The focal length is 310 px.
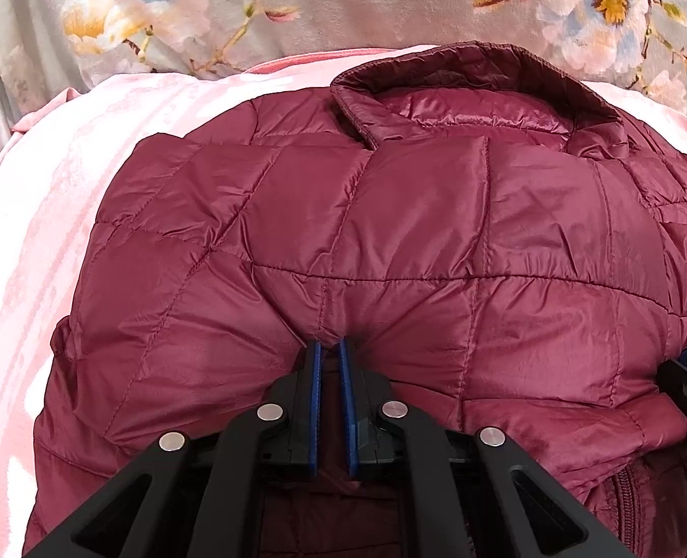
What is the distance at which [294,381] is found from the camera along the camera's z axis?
90mm

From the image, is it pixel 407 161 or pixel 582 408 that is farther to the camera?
pixel 407 161

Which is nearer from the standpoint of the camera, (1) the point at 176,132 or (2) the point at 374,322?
(2) the point at 374,322

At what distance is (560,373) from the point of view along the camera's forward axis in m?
0.085

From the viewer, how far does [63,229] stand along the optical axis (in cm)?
18.9

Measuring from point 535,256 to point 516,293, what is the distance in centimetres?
1.8

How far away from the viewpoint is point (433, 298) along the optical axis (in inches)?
4.32

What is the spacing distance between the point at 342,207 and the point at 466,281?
0.064 m

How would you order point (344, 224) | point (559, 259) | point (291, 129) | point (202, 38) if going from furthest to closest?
point (202, 38)
point (291, 129)
point (344, 224)
point (559, 259)

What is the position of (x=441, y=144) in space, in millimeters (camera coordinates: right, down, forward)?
(48, -65, 139)

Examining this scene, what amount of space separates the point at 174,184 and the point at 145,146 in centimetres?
6.1

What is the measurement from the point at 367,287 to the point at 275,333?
0.129 feet

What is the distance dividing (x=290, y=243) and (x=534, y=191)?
4.24 inches

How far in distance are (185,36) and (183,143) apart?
0.288 metres

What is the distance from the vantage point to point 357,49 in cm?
32.6

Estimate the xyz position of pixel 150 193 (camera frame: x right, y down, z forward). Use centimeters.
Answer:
(-11.0, -4.9, 15.2)

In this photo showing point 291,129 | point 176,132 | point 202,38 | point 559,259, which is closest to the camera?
point 559,259

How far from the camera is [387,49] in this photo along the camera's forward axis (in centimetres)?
32.1

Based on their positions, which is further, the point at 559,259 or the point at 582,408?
the point at 559,259

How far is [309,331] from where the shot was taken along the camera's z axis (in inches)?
4.66

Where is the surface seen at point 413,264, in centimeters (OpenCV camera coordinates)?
(2.6, -0.5, 11.6)

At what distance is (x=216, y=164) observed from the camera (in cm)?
16.7

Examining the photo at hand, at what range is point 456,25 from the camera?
0.276m
